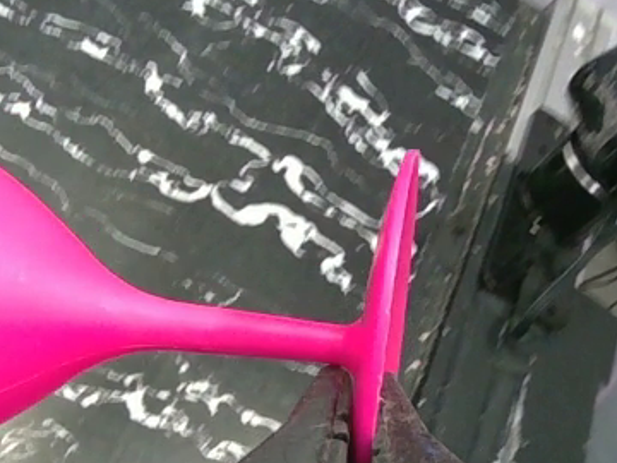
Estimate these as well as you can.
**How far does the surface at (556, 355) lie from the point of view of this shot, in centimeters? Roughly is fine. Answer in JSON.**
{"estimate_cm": 48}

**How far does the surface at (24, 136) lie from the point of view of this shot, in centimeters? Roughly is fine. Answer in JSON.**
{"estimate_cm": 42}

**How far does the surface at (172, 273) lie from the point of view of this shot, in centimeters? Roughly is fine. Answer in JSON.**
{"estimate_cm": 41}

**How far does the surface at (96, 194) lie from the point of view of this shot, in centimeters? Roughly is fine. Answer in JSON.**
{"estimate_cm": 42}

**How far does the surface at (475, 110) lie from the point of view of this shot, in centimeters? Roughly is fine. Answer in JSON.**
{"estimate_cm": 58}

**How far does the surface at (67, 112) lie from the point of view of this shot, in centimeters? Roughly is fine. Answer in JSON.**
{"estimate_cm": 44}

